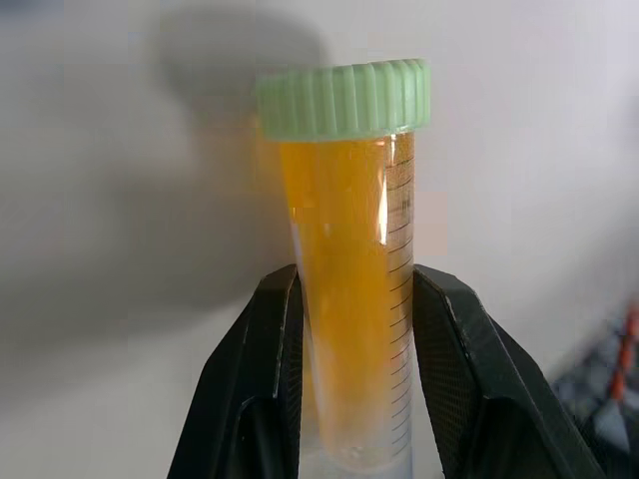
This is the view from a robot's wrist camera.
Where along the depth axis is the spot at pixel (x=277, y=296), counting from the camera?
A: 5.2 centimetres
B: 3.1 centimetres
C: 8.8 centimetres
C
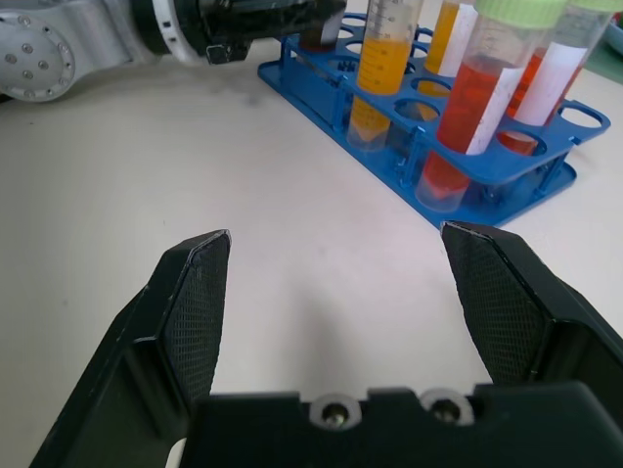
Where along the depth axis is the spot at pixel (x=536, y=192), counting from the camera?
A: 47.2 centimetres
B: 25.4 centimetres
B
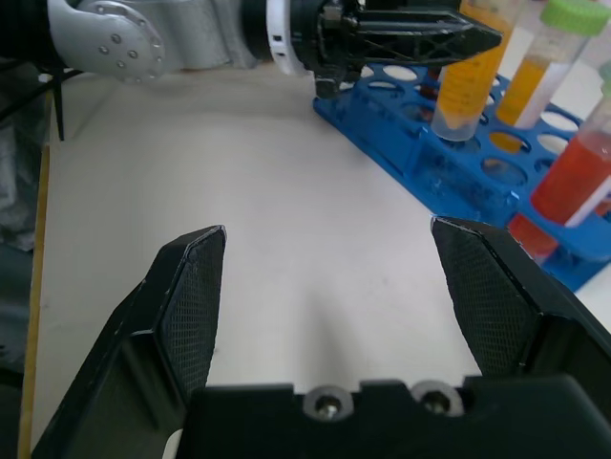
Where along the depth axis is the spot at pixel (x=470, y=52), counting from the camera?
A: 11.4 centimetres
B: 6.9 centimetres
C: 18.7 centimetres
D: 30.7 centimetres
C
